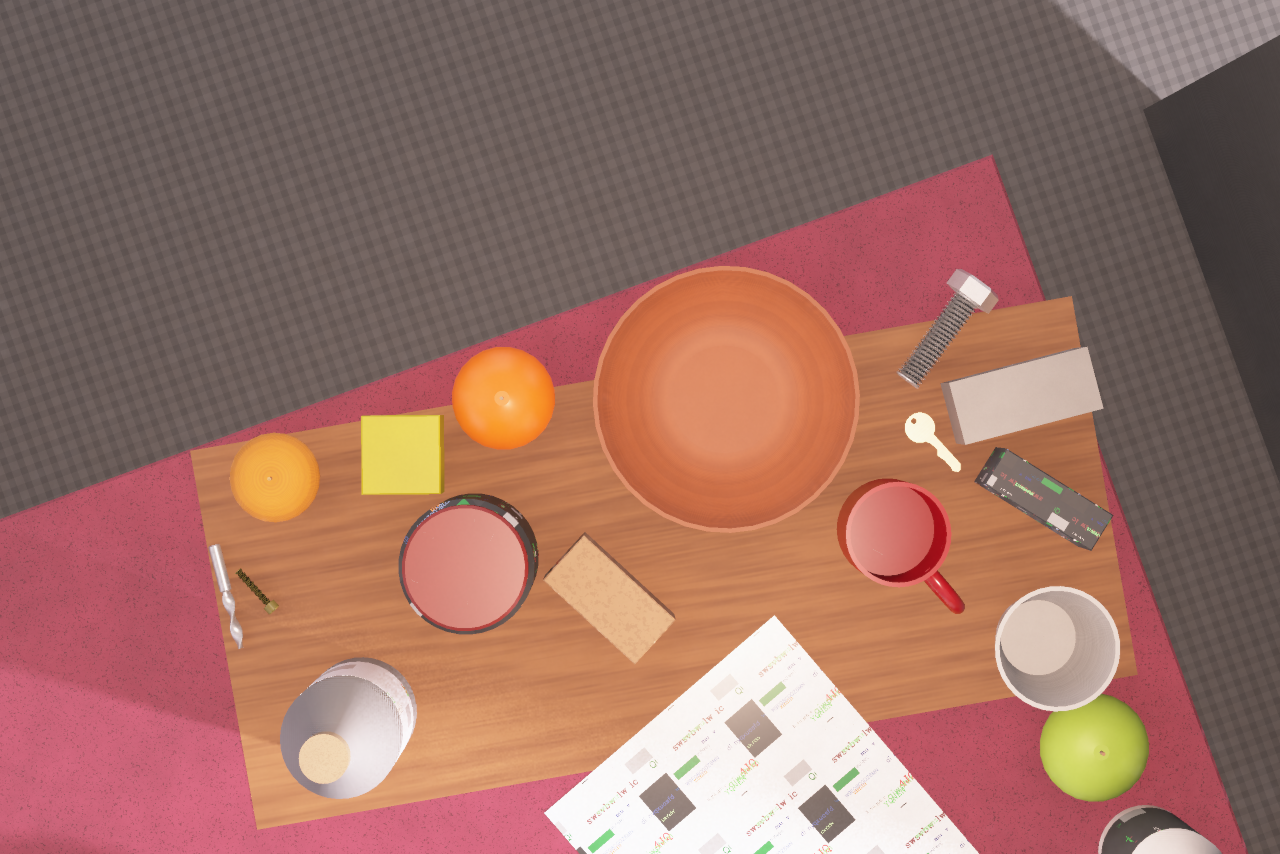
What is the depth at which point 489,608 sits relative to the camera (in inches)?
85.55

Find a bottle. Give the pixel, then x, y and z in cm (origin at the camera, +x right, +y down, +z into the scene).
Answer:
(348, 728), at (-18.1, 18.7, 208.3)

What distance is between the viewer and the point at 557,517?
2323 mm

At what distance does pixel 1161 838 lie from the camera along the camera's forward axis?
2.179 meters

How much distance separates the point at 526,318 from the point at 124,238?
1.187 ft

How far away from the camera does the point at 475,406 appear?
2261mm

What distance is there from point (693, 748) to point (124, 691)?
39.6 centimetres

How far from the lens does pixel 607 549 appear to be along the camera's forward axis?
2.323m

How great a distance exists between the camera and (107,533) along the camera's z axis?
2.321m

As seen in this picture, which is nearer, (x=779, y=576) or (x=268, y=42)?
(x=779, y=576)

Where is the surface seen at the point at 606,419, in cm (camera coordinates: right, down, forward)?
(-2.3, -0.5, 229.1)

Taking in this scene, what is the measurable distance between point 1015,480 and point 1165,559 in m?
0.748

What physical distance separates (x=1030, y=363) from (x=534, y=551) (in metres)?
0.358

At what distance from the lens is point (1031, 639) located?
2.321m

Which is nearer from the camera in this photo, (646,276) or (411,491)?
(411,491)

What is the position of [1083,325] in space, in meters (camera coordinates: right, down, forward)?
(0.392, -0.090, 2.967)

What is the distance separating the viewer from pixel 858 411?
7.487ft
